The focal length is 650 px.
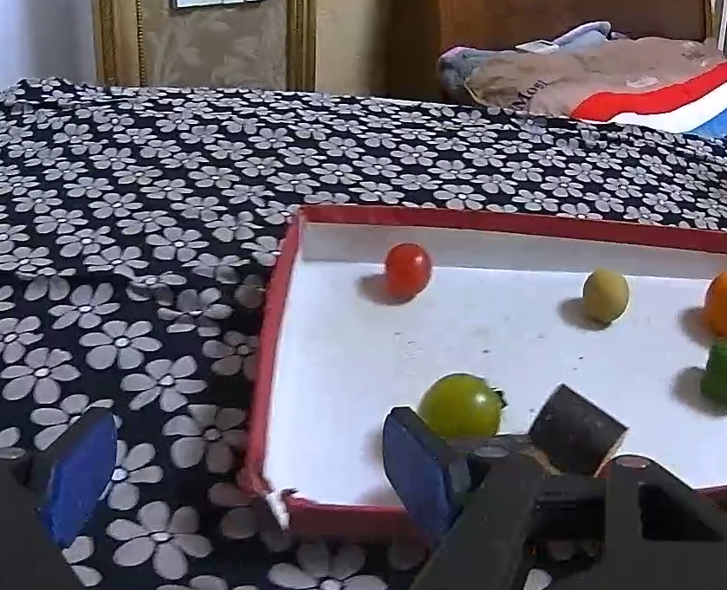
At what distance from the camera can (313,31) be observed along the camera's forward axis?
1.109 meters

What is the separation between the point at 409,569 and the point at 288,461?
0.064 meters

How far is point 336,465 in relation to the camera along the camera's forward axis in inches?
9.83

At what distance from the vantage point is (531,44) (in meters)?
1.393

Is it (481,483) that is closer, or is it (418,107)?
(481,483)

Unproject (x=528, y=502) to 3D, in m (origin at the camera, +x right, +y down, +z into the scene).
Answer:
(0.024, 0.029, 0.088)

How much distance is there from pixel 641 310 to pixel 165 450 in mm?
272

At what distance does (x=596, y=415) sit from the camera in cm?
24.1

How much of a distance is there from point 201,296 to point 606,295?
0.217 meters

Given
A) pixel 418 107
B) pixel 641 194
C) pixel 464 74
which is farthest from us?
pixel 464 74

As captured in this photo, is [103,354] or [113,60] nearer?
[103,354]

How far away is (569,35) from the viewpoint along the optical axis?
4.840 ft

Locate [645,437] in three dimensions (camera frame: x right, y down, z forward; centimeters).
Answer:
(13.2, 6.5, 27.5)

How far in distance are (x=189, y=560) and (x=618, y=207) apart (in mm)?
421

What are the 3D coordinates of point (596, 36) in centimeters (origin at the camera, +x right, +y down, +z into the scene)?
(63.2, -65.4, 152.7)

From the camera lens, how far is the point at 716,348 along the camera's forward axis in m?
0.293

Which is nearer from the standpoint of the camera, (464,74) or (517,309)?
(517,309)

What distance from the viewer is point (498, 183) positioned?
0.500 meters

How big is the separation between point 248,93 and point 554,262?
1.373 feet

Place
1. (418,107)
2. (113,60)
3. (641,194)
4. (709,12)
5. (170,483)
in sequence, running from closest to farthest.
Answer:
(170,483) < (641,194) < (418,107) < (113,60) < (709,12)

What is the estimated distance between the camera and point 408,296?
34.9 cm

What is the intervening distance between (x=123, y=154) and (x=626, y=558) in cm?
50.8

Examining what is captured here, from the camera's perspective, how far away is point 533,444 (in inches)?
9.58
